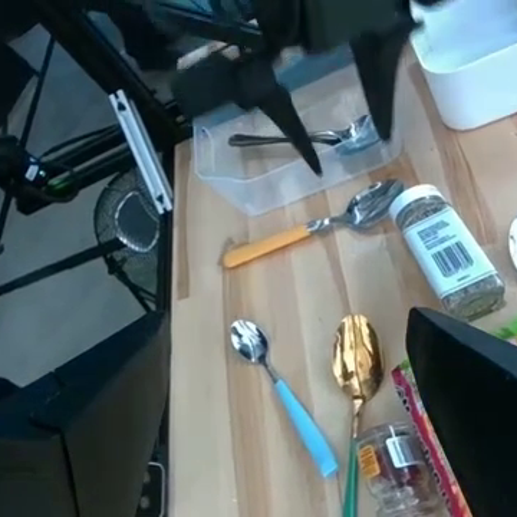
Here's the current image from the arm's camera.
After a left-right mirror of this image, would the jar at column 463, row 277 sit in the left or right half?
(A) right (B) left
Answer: B
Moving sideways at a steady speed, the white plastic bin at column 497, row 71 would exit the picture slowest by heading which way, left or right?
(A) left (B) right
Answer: A
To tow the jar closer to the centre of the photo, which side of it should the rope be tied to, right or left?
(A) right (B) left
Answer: B
